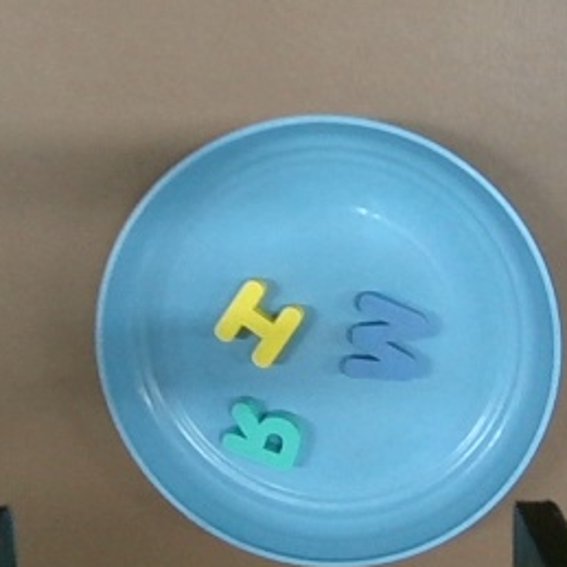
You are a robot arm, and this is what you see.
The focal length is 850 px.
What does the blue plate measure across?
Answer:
The span of the blue plate from edge to edge is 19.6 cm.
